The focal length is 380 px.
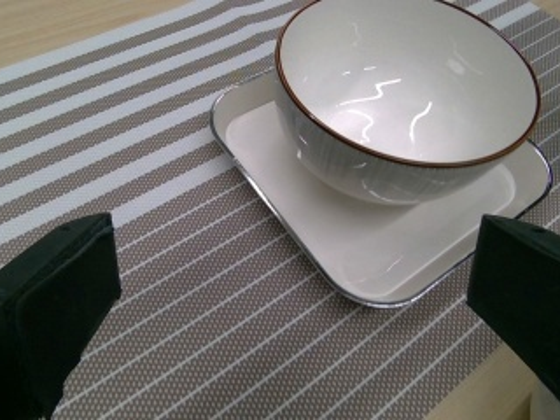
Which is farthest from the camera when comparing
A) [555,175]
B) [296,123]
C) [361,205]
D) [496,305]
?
[555,175]

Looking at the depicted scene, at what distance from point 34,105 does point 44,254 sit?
203 millimetres

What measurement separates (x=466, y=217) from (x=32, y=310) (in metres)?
0.21

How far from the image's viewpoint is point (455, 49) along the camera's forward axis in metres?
0.19

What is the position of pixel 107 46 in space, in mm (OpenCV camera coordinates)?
(-121, -115, 259)

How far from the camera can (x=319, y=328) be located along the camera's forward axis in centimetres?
17.7

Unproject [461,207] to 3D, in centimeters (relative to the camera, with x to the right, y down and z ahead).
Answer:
(10.1, -0.2, 21.8)

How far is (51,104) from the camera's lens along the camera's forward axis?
22.8 centimetres

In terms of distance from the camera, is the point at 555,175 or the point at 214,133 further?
the point at 555,175

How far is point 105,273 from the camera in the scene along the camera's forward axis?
8.5cm

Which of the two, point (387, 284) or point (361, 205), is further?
point (361, 205)

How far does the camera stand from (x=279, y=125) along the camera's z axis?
234 mm

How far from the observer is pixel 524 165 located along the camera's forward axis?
0.736 ft

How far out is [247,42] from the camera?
0.899ft

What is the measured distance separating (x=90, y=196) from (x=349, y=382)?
0.16 m

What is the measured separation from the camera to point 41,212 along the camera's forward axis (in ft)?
0.63

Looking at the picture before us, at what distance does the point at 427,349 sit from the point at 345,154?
99mm

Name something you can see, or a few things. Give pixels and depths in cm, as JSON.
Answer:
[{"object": "white square plate", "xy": [403, 254], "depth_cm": 19.9}]
